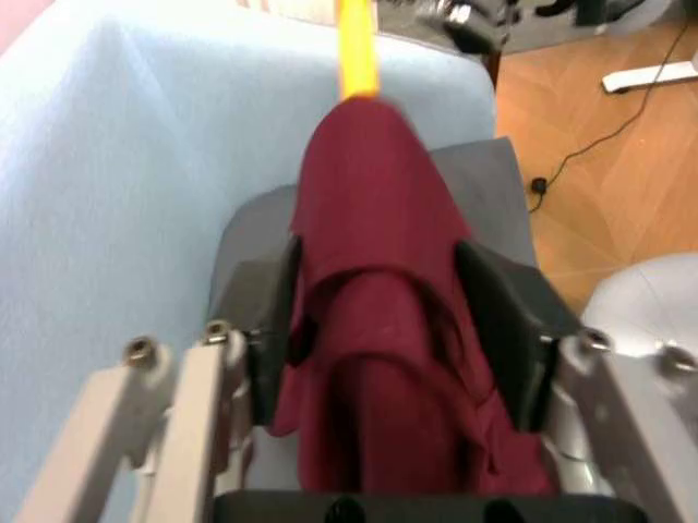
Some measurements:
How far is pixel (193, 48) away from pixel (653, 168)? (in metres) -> 1.282 m
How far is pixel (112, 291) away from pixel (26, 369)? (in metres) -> 0.126 m
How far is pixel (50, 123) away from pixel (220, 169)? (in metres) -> 0.301 m
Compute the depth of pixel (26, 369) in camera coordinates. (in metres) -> 0.378 m
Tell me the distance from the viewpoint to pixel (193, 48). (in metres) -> 0.572 m
